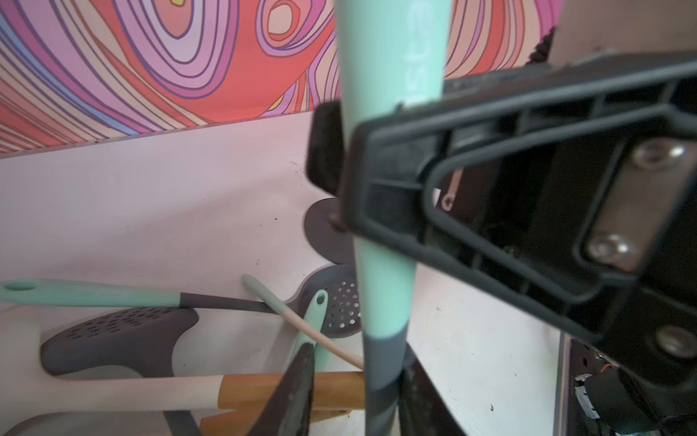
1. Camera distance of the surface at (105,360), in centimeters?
That's 18.6 cm.
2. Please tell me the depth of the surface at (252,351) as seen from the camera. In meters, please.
0.271 m from the camera.
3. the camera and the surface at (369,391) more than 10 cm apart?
No
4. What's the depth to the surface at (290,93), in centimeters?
Close to 64.5 cm.
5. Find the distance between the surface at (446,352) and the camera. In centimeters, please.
Roughly 34.0 cm from the viewpoint.
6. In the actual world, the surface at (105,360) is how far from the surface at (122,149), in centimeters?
Best guess: 33.8 cm.
